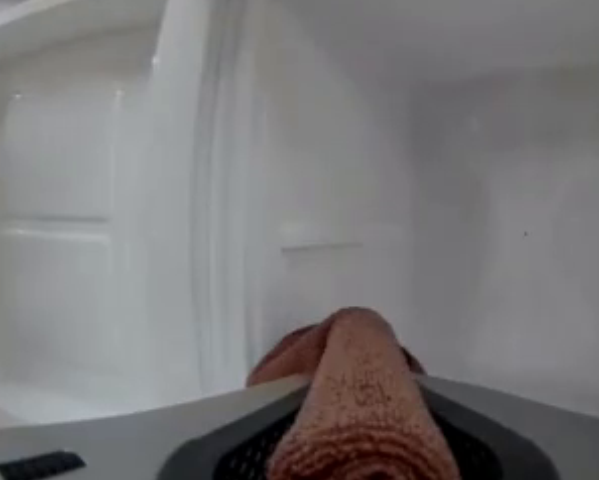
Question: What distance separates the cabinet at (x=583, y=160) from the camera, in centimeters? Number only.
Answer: 15.5

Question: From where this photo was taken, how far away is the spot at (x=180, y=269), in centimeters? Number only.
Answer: 15.6

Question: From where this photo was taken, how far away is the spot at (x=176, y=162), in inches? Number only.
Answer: 6.0

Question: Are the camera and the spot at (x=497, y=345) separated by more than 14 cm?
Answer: yes

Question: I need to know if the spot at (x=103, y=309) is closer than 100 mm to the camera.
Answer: no

